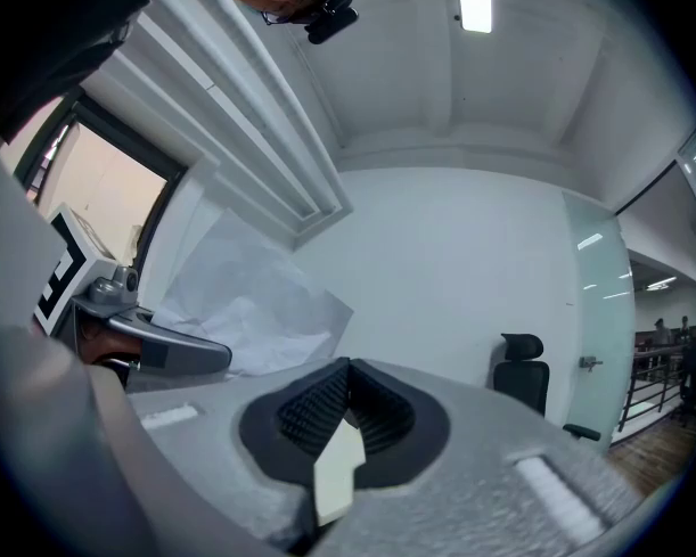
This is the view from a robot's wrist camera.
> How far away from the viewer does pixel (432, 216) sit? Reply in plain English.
Pixel (432, 216) appears at a camera distance of 130.6 centimeters.
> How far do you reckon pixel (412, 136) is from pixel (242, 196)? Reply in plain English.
Pixel (412, 136) and pixel (242, 196) sit about 210.1 centimeters from each other.
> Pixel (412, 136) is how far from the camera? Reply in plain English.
Seen from the camera, pixel (412, 136) lies at a depth of 173.3 centimeters.
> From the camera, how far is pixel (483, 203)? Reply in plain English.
From the lens, pixel (483, 203) is about 118.4 centimeters away.
